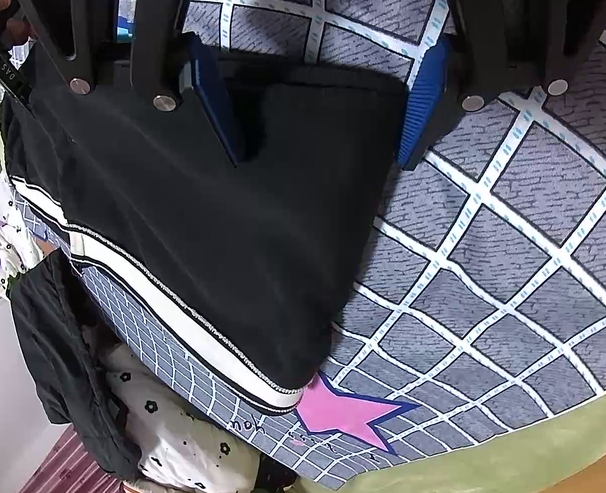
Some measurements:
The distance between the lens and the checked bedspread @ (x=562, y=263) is 89 millimeters.
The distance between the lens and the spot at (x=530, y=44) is 50 millimeters.
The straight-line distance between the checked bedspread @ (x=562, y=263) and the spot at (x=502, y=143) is 55 millimeters.
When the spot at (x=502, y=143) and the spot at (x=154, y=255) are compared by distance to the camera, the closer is the spot at (x=502, y=143).
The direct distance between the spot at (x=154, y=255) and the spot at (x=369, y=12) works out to 214 millimeters.
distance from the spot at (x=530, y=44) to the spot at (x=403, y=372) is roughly 188 millimeters
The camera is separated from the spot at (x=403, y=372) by 181 millimeters.
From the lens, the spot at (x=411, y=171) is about 110 millimeters away.
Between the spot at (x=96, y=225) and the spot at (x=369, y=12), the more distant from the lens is the spot at (x=96, y=225).
